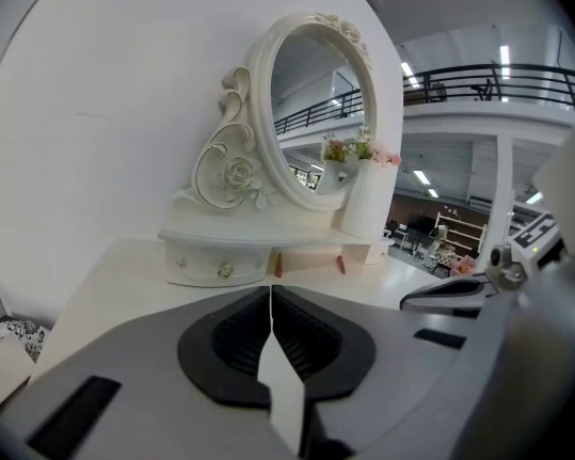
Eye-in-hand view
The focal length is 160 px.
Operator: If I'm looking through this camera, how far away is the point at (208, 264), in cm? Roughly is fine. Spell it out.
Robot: Twenty-two centimetres
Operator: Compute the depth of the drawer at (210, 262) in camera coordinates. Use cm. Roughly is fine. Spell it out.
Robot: Twenty-two centimetres
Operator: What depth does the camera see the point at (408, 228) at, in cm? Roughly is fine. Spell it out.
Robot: Four hundred eighty-four centimetres
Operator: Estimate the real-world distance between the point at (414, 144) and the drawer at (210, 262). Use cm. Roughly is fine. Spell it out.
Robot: Three hundred seventy-four centimetres
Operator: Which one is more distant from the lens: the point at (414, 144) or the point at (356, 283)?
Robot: The point at (414, 144)
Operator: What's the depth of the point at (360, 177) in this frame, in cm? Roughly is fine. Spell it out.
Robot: Forty-six centimetres
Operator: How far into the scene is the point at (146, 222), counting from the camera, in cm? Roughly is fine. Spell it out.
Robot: Twenty-five centimetres
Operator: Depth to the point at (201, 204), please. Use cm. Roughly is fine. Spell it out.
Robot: Twenty-eight centimetres
